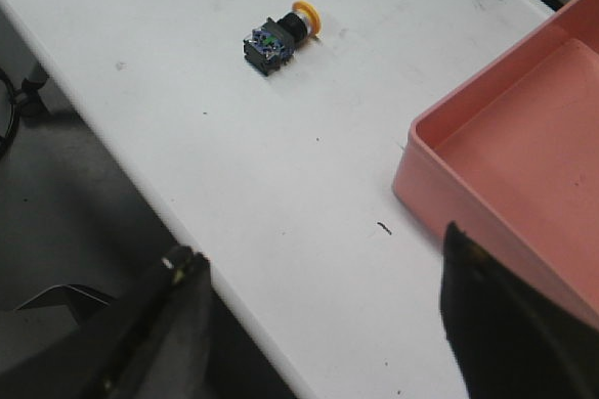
The approach depth from the fingertips to the pink bin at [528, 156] is about 34 cm.
To line up with the pink bin, the gripper must shift right.
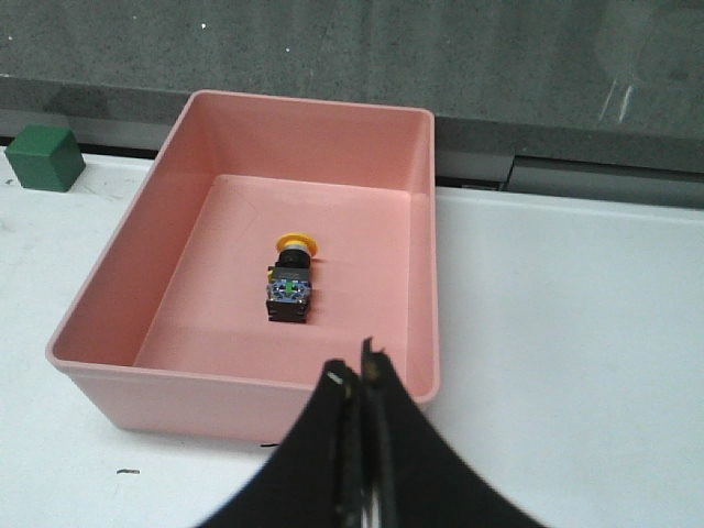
The approach depth from the fingertips to the pink bin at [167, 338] is about 30 cm.
To line up with the pink bin, the gripper must shift left.
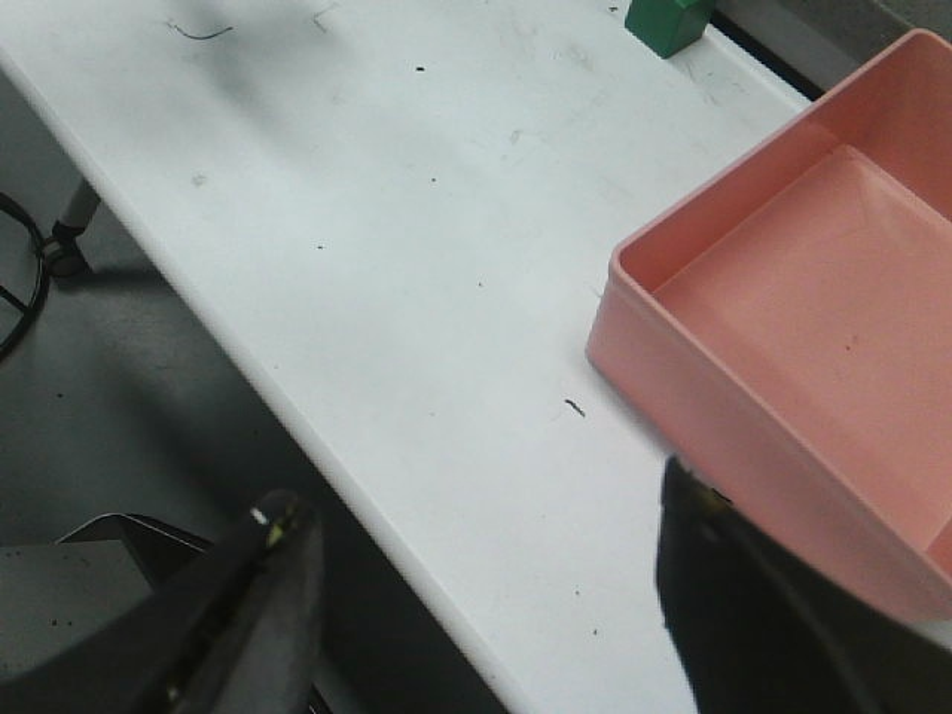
The approach depth from the fingertips to the pink bin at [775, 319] is about 36 cm.
To line up with the pink bin, the gripper must shift right.
